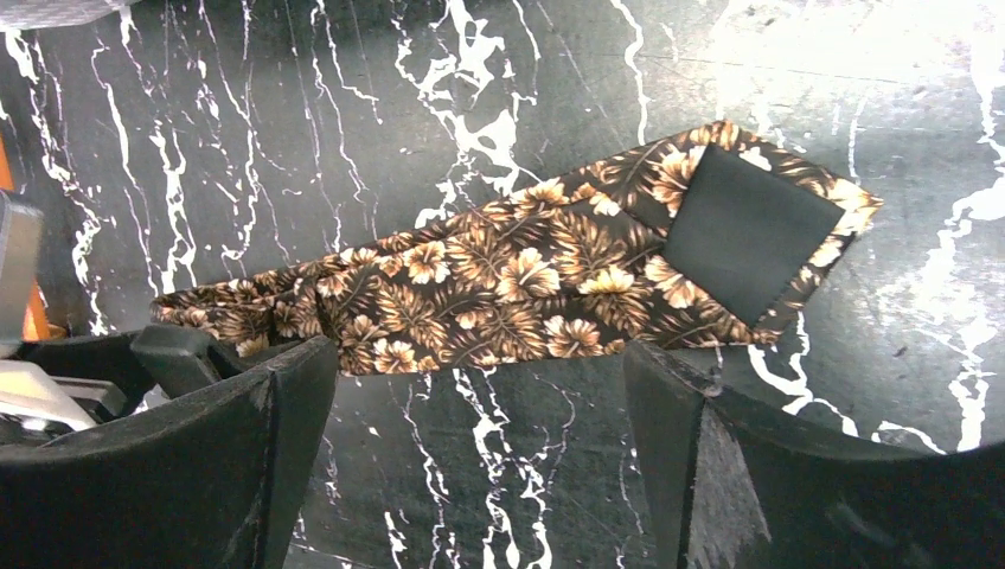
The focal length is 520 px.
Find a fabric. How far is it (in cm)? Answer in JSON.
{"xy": [535, 279], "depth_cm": 20.5}
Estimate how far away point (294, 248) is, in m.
0.279
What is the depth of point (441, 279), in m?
0.228
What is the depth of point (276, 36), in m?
0.248
